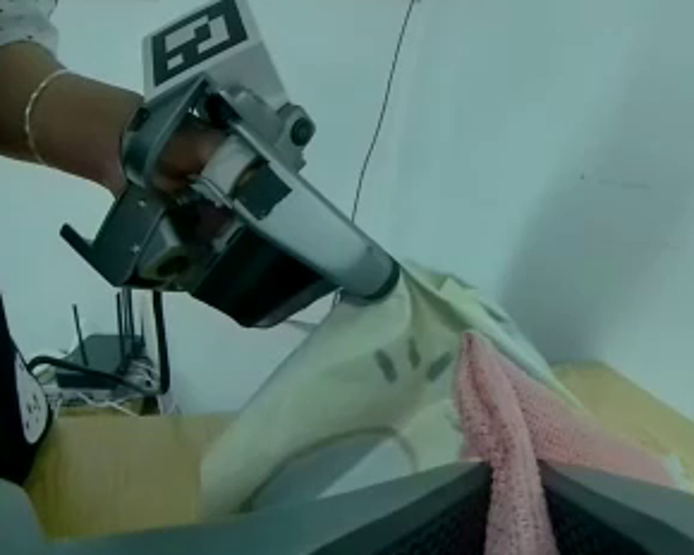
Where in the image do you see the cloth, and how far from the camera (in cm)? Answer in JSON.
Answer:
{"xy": [515, 520], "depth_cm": 8.0}

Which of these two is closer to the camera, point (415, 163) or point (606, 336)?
point (606, 336)

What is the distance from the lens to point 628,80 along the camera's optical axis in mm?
347

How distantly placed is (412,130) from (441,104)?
13.7 centimetres

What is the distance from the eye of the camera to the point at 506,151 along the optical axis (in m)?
0.623

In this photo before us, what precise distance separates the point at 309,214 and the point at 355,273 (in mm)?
33

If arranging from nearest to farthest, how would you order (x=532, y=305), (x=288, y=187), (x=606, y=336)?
(x=288, y=187)
(x=606, y=336)
(x=532, y=305)

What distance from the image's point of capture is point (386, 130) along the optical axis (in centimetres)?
103.9

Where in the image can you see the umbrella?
(341, 386)

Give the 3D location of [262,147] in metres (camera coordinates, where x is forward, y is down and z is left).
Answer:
(0.176, -0.059, 0.042)

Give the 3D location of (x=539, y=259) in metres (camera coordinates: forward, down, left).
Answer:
(0.524, -0.031, -0.303)

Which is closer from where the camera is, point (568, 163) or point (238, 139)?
point (238, 139)

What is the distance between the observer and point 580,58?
43.4 cm

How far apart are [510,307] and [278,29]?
89.3cm

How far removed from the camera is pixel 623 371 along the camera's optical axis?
35.3cm

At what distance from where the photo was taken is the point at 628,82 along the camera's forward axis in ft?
1.139

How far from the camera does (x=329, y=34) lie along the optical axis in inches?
35.78

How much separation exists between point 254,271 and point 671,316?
411mm

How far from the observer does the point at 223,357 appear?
1.166 metres
